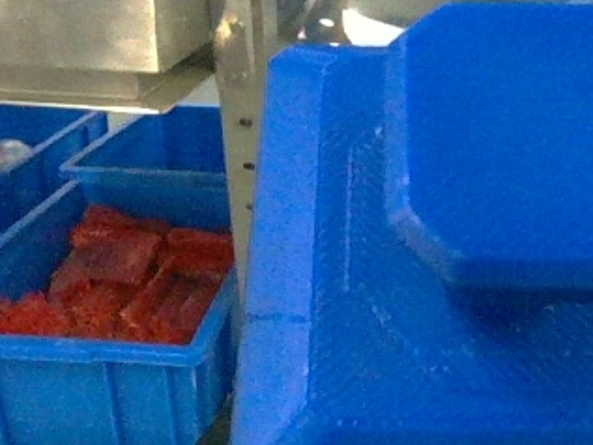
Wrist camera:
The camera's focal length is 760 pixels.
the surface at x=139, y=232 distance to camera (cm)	122
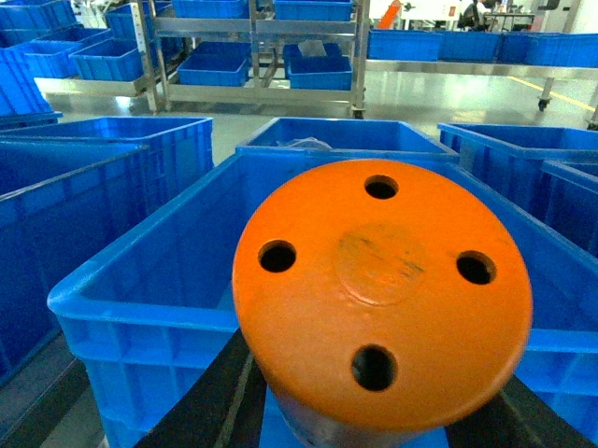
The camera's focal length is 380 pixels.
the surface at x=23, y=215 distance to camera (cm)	36
